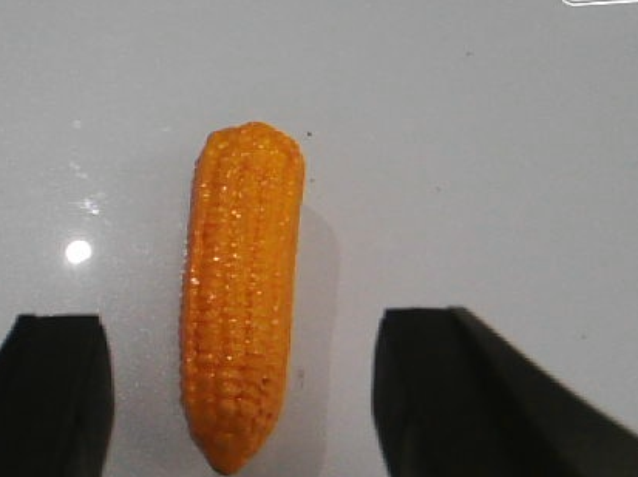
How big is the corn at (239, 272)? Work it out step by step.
Real size ≈ 13.5 cm
Edge pixels: (223, 473), (252, 122)
Size in pixels = √((252 - 223)² + (473 - 122)²) = 352 px
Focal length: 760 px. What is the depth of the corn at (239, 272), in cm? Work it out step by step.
Distance = focal length · real size / size in pixels = 760 · 13.5 / 352 = 29.1 cm
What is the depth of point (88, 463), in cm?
9.6
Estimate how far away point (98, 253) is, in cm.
33.3
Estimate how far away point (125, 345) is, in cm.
30.7
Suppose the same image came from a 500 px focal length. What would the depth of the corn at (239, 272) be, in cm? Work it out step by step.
Distance = focal length · real size / size in pixels = 500 · 13.5 / 352 = 19.2 cm
